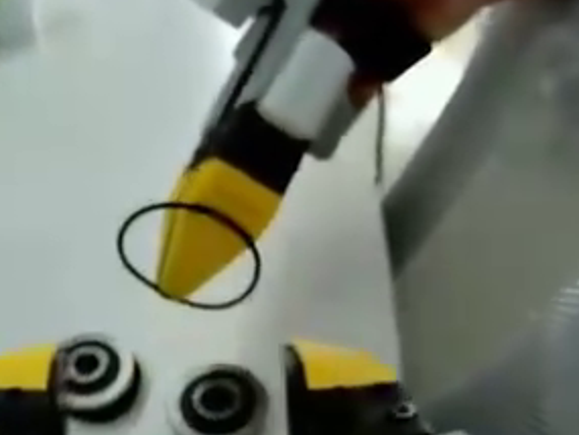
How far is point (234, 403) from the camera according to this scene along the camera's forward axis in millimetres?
166

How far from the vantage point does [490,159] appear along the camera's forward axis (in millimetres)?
253

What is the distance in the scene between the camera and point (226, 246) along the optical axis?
13.9 cm

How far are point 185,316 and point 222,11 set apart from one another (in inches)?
6.09

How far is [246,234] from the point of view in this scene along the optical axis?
0.139m

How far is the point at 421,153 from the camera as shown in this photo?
300 mm

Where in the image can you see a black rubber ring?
[122, 251]

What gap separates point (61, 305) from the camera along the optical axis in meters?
0.215

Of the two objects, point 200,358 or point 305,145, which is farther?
point 200,358

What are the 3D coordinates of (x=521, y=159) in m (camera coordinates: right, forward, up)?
(0.140, 0.230, 0.027)

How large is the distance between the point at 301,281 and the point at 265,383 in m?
0.067

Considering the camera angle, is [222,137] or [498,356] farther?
[498,356]

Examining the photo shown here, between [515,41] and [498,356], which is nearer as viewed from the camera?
[498,356]

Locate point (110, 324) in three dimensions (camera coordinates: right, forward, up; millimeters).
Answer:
(-91, 211, -60)

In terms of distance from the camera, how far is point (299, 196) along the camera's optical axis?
30.4cm

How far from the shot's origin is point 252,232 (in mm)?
140

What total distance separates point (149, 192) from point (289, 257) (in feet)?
0.383

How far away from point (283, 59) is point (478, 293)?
17.7cm
